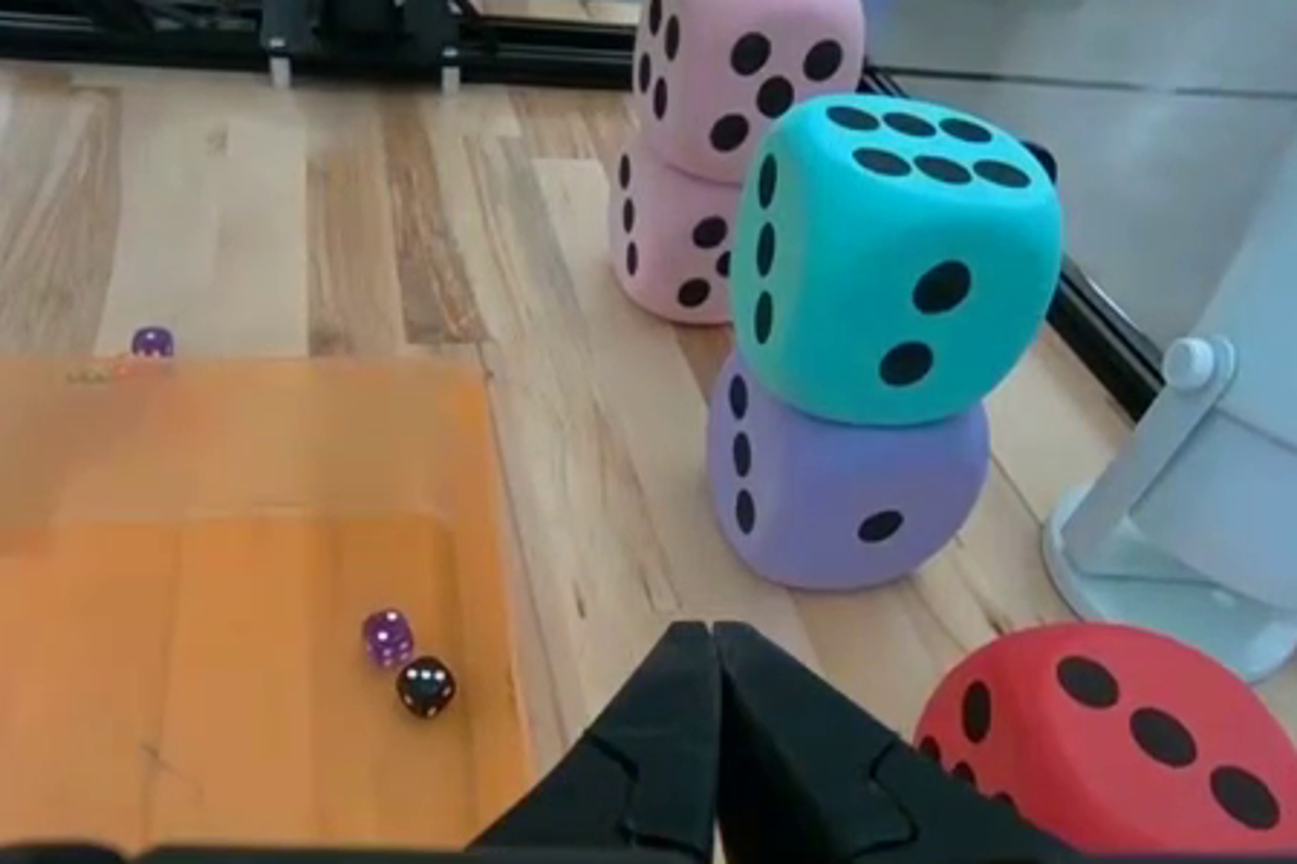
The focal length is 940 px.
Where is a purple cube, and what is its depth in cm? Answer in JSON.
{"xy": [842, 498], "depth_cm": 32.6}
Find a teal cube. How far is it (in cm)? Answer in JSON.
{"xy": [899, 221], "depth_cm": 25.7}
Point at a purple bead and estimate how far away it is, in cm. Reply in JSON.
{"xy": [385, 625], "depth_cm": 31.1}
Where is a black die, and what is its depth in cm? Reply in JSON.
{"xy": [426, 680], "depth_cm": 29.6}
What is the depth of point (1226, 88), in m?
3.71
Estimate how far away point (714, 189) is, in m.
0.42
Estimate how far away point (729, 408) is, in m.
0.36
